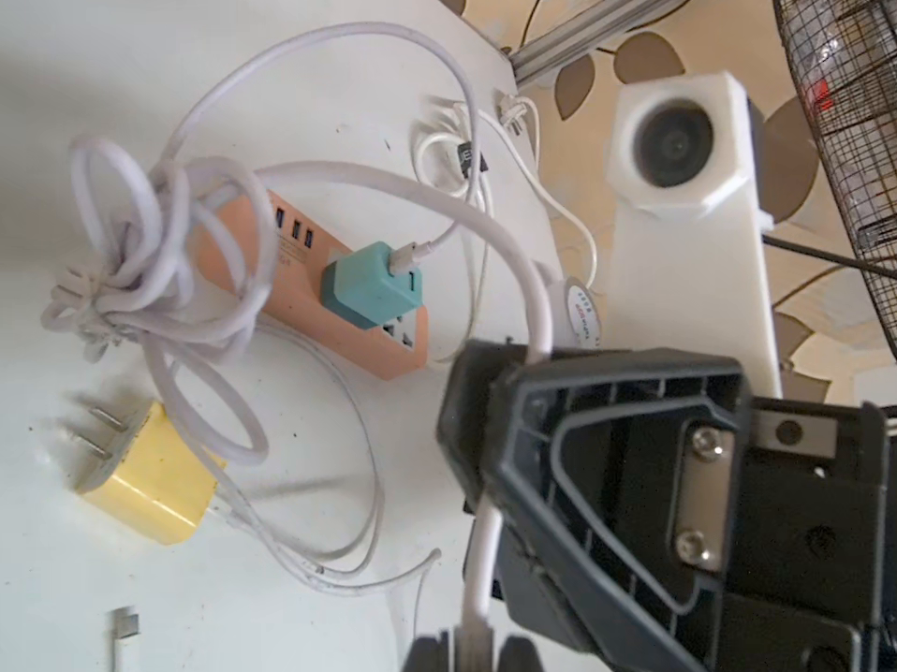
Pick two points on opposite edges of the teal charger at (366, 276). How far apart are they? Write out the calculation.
Real size ≈ 4.1 cm
Edge pixels: (355, 252), (386, 321)
Apparent size = √((386 − 355)² + (321 − 252)²) = 76 px
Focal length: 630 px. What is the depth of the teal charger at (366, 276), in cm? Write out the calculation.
Distance = focal length × real size ÷ apparent size = 630 × 4.1 ÷ 76 = 34.0 cm
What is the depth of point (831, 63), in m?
0.615
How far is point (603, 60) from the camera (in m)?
0.856
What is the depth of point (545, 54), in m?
0.867
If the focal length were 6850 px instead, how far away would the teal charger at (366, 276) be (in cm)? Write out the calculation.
Distance = focal length × real size ÷ apparent size = 6850 × 4.1 ÷ 76 = 369.5 cm
